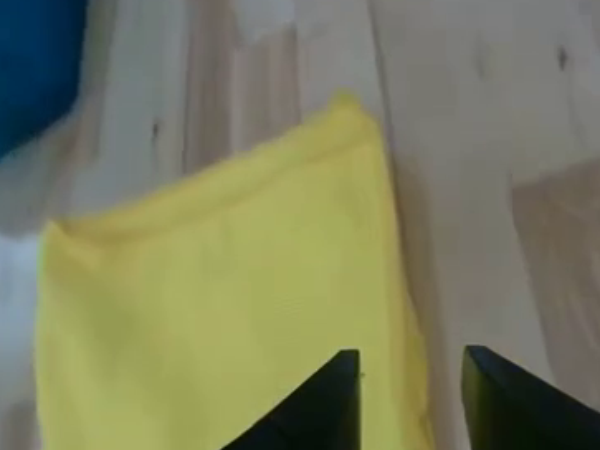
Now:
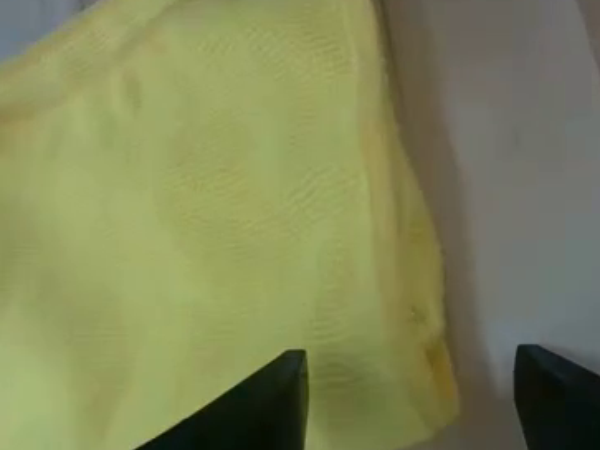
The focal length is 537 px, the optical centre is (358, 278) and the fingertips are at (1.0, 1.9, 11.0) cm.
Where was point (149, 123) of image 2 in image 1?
[236, 256]
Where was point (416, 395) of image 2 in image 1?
[411, 440]
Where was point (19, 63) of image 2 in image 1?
[141, 204]
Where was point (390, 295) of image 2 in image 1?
[398, 383]
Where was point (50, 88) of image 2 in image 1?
[162, 225]
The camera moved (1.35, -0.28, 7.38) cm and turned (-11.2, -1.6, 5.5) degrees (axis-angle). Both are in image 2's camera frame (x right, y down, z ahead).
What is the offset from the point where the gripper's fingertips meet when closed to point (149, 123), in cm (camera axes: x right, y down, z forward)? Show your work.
In image 1: (236, 256)
Lens distortion: small
Corrected for the turn = (236, 256) rotated by (11.2, 1.6, -5.5) degrees = (242, 161)
Parallax in x = 242 − 149 = 93 px
Pixels from centre = 242 − 358 = -116 px
Depth = (focal length × move right − pixels from centre × move ahead) / parallax = (537 × 1.35 − (-116) × 7.38) / 93 = (724.95 − (-856.08)) / 93 = 1581.03 / 93 = 17.0 cm
Right of the camera = (x − centre x) × depth / focal length = (149 − 358) × 17.0 / 537 = -6.6 cm
Down from the camera = (y − centre y) × depth / focal length = (123 − 278) × 17.0 / 537 = -4.9 cm
Offset = (right, down, depth) − fingertips = (-6.6, -4.9, 17.0) − (1.0, 1.9, 11.0) = (-7.6, -6.8, 6.0) cm
Would closing now pinch that exact spot? no
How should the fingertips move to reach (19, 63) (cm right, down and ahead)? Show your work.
In image 1: (141, 204)
Lens distortion: small
Corrected for the turn = (141, 204) rotated by (11.2, 1.6, -5.5) degrees = (138, 116)
Parallax in x = 138 − 19 = 119 px
Pixels from centre = 138 − 358 = -220 px
Depth = (focal length × move right − pixels from centre × move ahead) / parallax = (537 × 1.35 − (-220) × 7.38) / 119 = (724.95 − (-1623.6)) / 119 = 2348.55 / 119 = 19.7 cm
Right of the camera ≈ -12.6 cm
Down from the camera ≈ -8.0 cm
Offset = (right, down, depth) − fingertips = (-12.6, -8.0, 19.7) − (1.0, 1.9, 11.0) = (-13.6, -9.9, 8.7) cm
Would closing now pinch that exact spot? no
